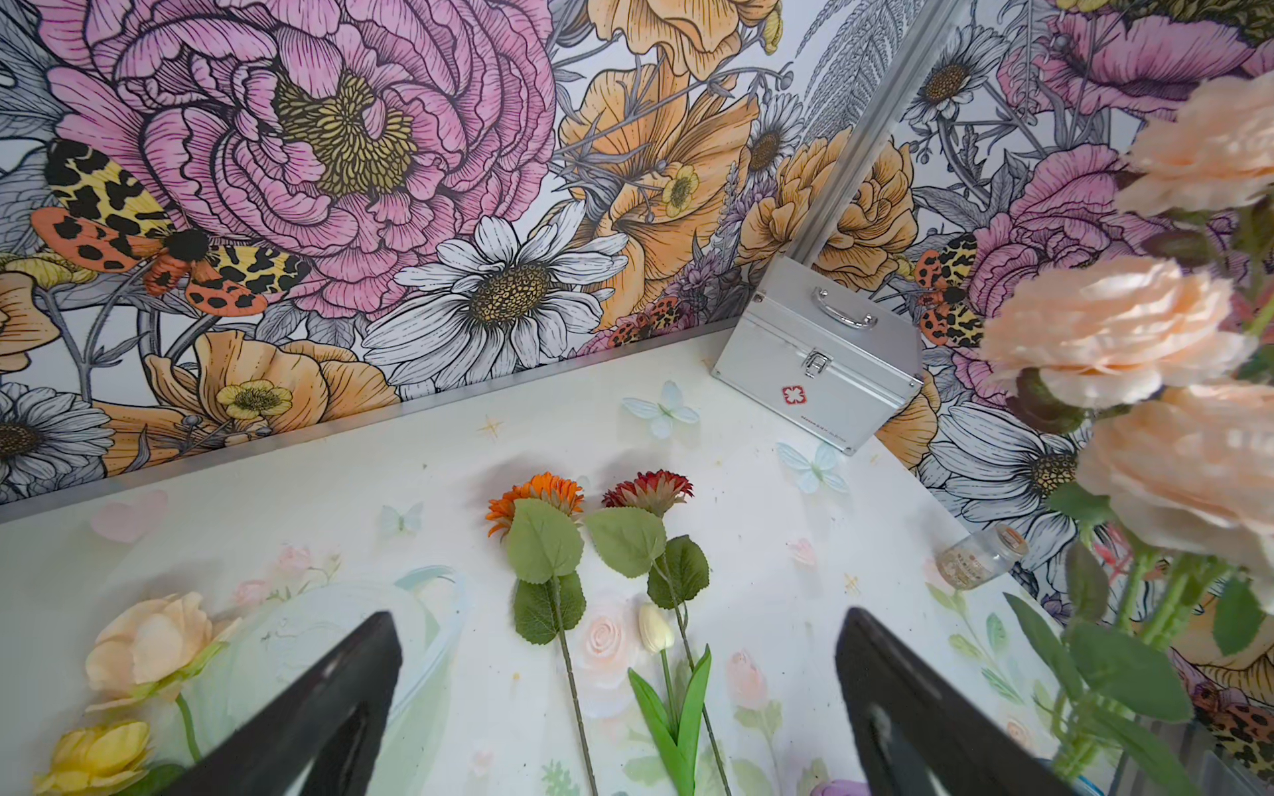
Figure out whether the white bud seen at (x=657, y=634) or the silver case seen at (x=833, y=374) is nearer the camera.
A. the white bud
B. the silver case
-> A
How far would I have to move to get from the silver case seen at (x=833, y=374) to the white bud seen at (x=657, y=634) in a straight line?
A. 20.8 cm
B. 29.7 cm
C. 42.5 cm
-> C
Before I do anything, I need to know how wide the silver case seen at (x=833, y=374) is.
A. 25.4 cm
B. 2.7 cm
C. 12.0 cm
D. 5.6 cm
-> A
